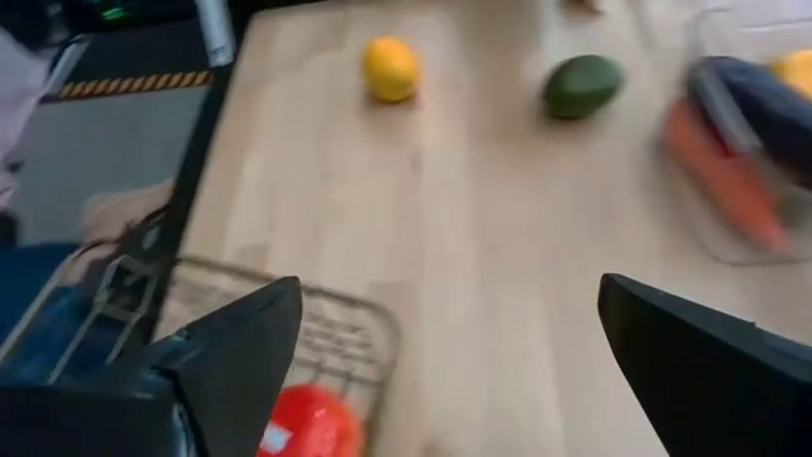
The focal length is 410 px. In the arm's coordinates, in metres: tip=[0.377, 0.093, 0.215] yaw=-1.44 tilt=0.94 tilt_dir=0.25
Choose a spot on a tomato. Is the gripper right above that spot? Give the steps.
Tomato: pixel (314, 427)
Spot straight below the gripper: (470, 419)
Offset right in the picture ≈ -0.089 m
Offset up in the picture ≈ -0.010 m
Picture right, in the arm's axes = (cos(yaw), sin(yaw)) = (cos(-1.44), sin(-1.44)) = (0.130, -0.991)
Picture up, in the arm's axes = (-sin(yaw), cos(yaw)) = (0.991, 0.130)
Move = offset right * picture right + offset up * picture up = -0.089 * (0.130, -0.991) + (-0.010) * (0.991, 0.130) = (-0.021, 0.087) m
Target = tip + move = (0.377, 0.093) + (-0.021, 0.087) = (0.356, 0.180) m
Length of the move = sqrt((-0.021)^2 + 0.087^2) = 0.089 m
Lined up (within 0.02 m)? 0.089 >= 0.02, so no
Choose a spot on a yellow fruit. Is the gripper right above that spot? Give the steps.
Yellow fruit: pixel (390, 57)
Spot straight below the gripper: (470, 419)
Offset right in the picture ≈ -0.049 m
Offset up in the picture ≈ 0.322 m
Picture right, in the arm's axes = (cos(yaw), sin(yaw)) = (cos(-1.44), sin(-1.44)) = (0.130, -0.991)
Picture up, in the arm's axes = (-sin(yaw), cos(yaw)) = (0.991, 0.130)
Move = offset right * picture right + offset up * picture up = -0.049 * (0.130, -0.991) + 0.322 * (0.991, 0.130) = (0.313, 0.090) m
Target = tip + move = (0.377, 0.093) + (0.313, 0.090) = (0.690, 0.183) m
Length of the move = sqrt(0.313^2 + 0.090^2) = 0.326 m
Lined up (within 0.02 m)? 0.326 >= 0.02, so no
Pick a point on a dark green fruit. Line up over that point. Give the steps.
Dark green fruit: pixel (585, 81)
Spot straight below the gripper: (470, 419)
Offset right in the picture ≈ 0.125 m
Offset up in the picture ≈ 0.263 m
Picture right, in the arm's axes = (cos(yaw), sin(yaw)) = (cos(-1.44), sin(-1.44)) = (0.130, -0.991)
Picture up, in the arm's axes = (-sin(yaw), cos(yaw)) = (0.991, 0.130)
Move = offset right * picture right + offset up * picture up = 0.125 * (0.130, -0.991) + 0.263 * (0.991, 0.130) = (0.277, -0.090) m
Target = tip + move = (0.377, 0.093) + (0.277, -0.090) = (0.654, 0.003) m
Length of the move = sqrt(0.277^2 + (-0.090)^2) = 0.291 m
Lined up to begin with (within 0.02 m)? 0.291 >= 0.02, so no
